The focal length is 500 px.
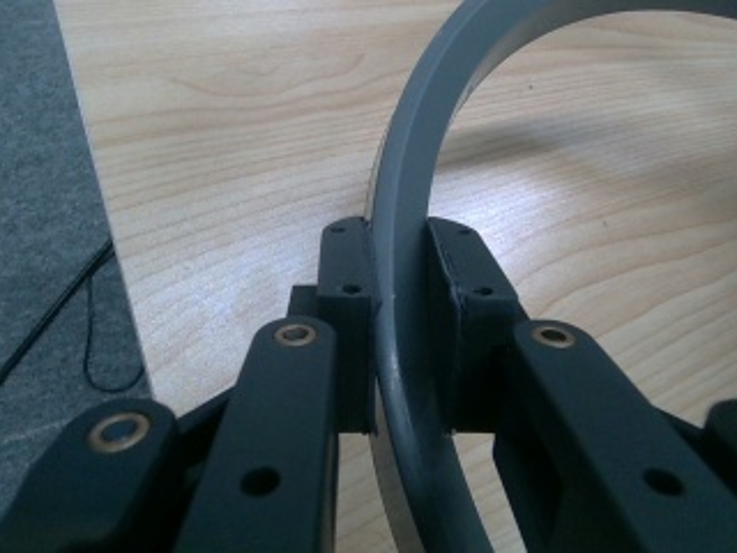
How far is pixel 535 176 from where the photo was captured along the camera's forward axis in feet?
0.687

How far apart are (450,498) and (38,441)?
2.500 ft

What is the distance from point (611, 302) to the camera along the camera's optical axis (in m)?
0.198

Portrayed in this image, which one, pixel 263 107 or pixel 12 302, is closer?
pixel 263 107

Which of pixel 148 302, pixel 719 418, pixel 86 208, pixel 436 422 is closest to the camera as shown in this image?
pixel 719 418

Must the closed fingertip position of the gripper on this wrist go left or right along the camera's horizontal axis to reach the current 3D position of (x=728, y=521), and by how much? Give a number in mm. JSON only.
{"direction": "right", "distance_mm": 30}

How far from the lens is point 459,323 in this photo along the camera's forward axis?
0.260 ft

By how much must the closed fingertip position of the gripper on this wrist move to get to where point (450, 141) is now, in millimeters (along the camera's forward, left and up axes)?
(97, -29, 51)

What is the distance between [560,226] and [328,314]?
0.152 meters

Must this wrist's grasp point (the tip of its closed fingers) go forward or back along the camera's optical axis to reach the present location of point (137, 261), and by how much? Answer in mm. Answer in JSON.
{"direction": "forward", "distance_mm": 51}

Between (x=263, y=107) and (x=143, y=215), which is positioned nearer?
(x=143, y=215)

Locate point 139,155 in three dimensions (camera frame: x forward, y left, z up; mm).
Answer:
(171, 79, 42)

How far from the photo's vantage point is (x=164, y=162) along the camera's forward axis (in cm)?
17.2

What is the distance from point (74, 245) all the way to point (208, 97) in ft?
2.250

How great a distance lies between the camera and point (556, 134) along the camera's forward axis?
22.0cm

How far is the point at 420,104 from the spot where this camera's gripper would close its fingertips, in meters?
0.033

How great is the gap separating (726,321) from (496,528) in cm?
13.5

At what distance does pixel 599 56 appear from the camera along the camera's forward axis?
0.243m

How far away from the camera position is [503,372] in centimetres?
8.1

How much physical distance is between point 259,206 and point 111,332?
65.6cm

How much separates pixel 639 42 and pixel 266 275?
227mm

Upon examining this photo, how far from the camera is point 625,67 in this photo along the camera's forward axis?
9.66 inches

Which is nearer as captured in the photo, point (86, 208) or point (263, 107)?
point (263, 107)

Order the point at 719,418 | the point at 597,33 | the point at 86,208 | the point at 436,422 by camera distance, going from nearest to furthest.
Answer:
the point at 719,418 → the point at 436,422 → the point at 597,33 → the point at 86,208

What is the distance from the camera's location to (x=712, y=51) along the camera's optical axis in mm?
266

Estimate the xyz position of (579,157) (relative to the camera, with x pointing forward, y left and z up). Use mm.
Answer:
(219, -92, 52)

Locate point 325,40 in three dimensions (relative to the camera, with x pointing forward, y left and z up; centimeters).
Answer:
(20.6, 1.8, 9.8)
